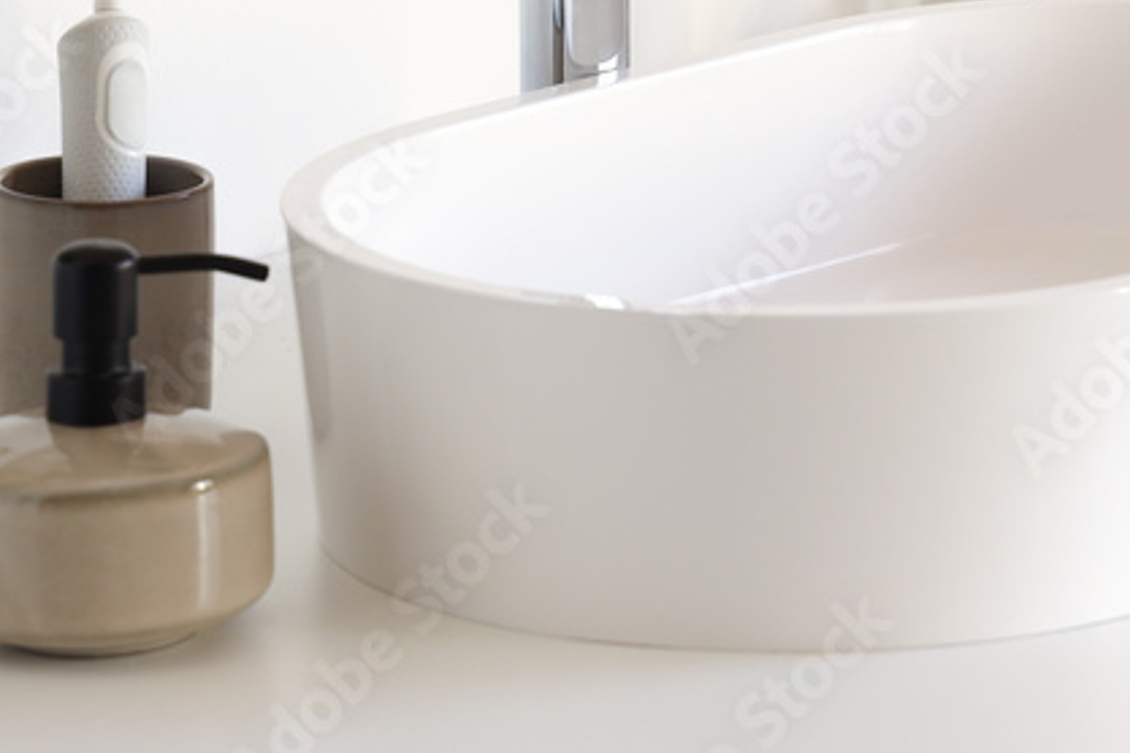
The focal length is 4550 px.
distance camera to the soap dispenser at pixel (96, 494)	149.6 cm
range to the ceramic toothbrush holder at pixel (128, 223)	166.2 cm
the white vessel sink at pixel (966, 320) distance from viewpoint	153.2 cm
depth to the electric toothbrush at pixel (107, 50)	167.3 cm
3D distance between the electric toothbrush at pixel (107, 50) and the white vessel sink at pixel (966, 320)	35.6 cm
